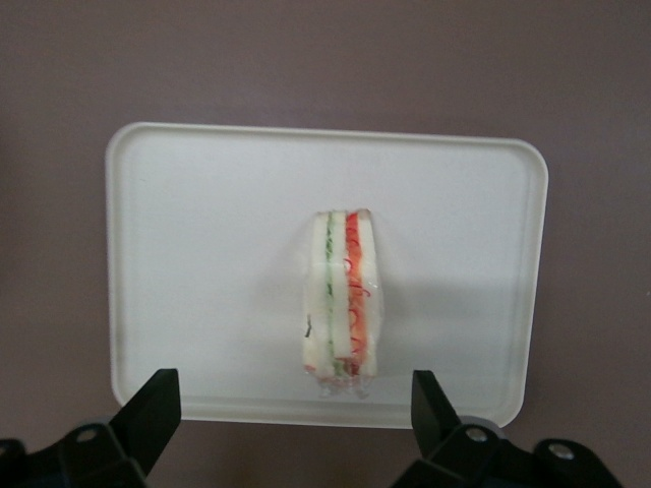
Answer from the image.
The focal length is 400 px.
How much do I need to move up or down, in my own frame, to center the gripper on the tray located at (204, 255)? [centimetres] up 1.5
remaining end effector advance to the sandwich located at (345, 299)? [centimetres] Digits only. 12.4
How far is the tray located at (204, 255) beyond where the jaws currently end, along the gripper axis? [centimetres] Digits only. 19.5
